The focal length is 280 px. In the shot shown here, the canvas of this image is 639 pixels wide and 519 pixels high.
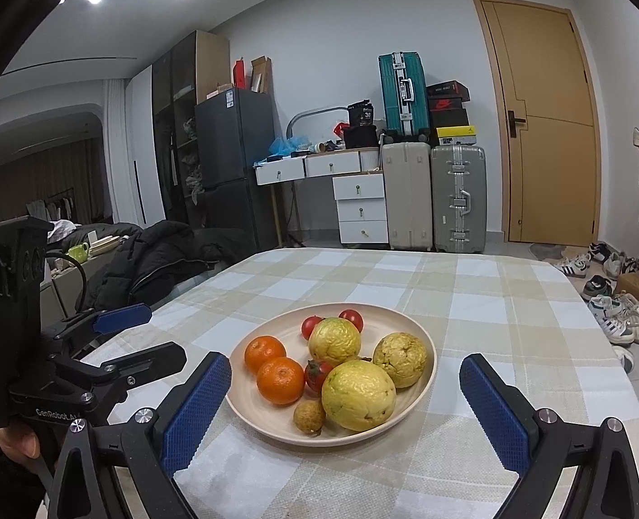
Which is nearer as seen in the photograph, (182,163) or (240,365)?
(240,365)

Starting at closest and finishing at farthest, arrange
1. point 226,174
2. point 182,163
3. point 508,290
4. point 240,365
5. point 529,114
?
point 240,365
point 508,290
point 529,114
point 226,174
point 182,163

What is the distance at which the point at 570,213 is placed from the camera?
132.7 centimetres

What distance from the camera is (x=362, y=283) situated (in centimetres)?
47.1

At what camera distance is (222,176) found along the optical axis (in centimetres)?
244.2

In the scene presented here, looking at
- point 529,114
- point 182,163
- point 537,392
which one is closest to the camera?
point 537,392

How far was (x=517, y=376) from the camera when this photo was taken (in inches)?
7.83

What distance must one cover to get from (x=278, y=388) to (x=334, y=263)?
1.273 ft

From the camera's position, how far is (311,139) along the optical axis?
2306mm

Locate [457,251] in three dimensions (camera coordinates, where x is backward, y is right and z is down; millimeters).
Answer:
(-1415, 765, -55)

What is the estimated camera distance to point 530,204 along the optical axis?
1.47 meters

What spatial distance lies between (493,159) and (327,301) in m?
1.80

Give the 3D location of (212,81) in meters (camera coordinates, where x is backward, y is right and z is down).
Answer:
(-2.435, -1.216, -1.964)

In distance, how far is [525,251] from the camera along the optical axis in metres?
1.42

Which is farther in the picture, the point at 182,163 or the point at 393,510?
the point at 182,163

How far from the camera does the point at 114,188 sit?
2.84 m

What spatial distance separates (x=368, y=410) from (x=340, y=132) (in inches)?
82.80

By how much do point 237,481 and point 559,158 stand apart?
2.22m

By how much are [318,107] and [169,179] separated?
2.05 metres

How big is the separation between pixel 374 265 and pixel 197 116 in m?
2.76

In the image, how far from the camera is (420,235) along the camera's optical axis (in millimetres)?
1555

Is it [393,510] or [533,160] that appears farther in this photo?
[533,160]

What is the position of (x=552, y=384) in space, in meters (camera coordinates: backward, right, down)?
(-0.173, 0.220, 0.116)
